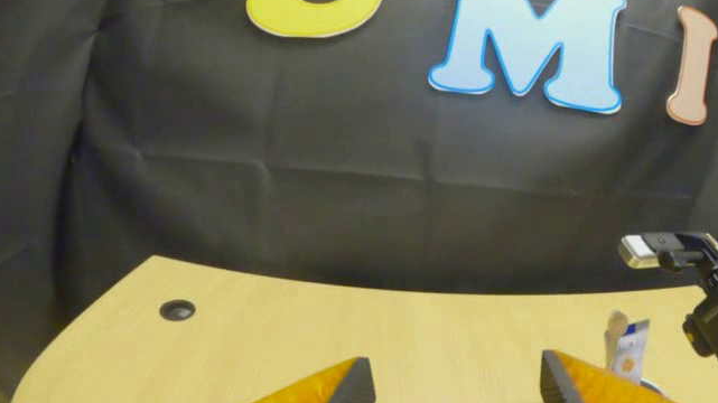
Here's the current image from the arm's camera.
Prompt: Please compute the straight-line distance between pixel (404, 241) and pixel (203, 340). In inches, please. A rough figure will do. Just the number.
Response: 19

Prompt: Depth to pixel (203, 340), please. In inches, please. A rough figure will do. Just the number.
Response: 18

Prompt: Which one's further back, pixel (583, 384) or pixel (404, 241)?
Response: pixel (404, 241)

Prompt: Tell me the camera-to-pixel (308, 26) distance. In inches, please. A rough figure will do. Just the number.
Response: 27

